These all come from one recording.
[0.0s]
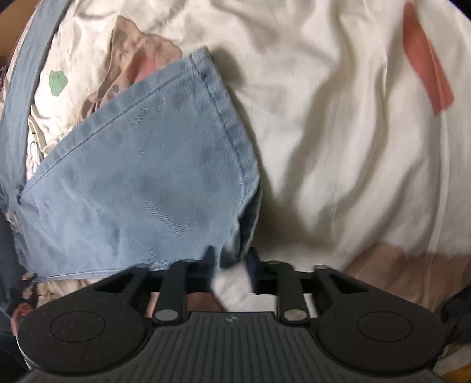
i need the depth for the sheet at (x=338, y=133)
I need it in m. 0.153 m
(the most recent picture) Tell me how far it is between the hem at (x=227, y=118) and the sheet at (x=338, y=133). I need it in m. 0.094 m
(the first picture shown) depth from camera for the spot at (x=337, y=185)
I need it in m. 0.167 m
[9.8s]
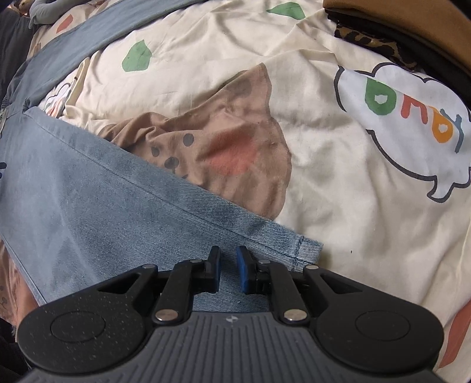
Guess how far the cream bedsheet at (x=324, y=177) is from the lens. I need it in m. 0.149 m
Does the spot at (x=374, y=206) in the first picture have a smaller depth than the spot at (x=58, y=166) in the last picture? Yes
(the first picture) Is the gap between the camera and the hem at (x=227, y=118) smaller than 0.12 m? No
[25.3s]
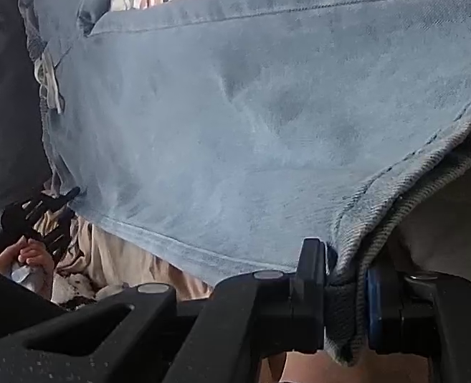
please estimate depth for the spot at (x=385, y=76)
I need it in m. 0.283 m
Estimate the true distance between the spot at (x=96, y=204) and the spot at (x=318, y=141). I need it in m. 0.527 m
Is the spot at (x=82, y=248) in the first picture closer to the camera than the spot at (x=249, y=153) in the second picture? No
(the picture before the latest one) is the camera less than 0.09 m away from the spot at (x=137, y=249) No
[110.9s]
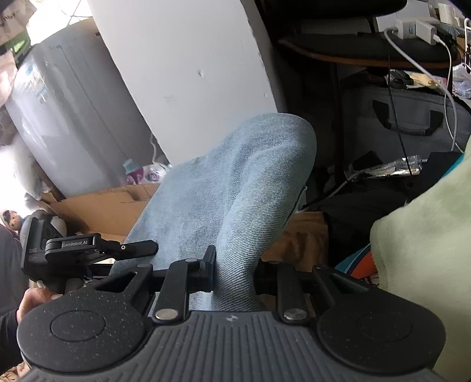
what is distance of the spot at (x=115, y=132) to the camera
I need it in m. 0.648 m
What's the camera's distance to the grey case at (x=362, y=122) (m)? 0.425 m
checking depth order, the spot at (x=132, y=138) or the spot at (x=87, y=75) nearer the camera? The spot at (x=87, y=75)
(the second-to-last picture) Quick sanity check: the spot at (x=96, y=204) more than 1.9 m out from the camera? No
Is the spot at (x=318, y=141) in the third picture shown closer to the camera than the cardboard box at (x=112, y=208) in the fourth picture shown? Yes
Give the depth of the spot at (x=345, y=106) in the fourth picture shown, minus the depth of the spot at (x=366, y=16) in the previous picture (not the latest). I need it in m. 0.160 m
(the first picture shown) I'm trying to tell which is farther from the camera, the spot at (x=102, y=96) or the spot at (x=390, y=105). The spot at (x=102, y=96)
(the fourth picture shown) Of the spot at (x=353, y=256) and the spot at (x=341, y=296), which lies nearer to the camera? The spot at (x=341, y=296)
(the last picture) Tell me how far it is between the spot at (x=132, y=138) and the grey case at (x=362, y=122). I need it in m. 0.724 m
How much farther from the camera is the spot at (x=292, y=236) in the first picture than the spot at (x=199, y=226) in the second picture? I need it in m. 0.046 m
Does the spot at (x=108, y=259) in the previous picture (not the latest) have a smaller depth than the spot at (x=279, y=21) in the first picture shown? No
